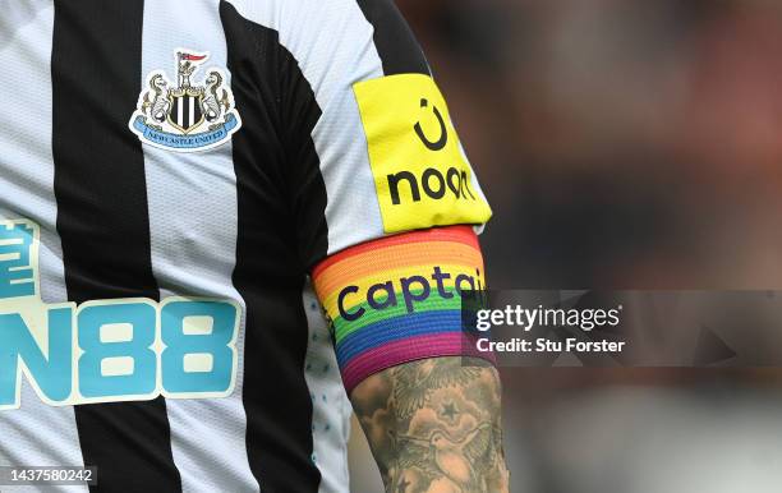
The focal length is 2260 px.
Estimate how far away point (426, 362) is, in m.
1.49
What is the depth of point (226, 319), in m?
1.56
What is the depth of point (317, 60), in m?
1.52
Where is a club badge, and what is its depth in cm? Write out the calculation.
Pixel: (185, 107)
Edges: (129, 124), (233, 95)
Apparent size = sqrt((233 - 129)^2 + (124 - 95)^2) = 108 px
Actual size ≈ 7.4 cm
Depth = focal length * actual size / apparent size = 2260 * 7.4 / 108 = 154.9 cm
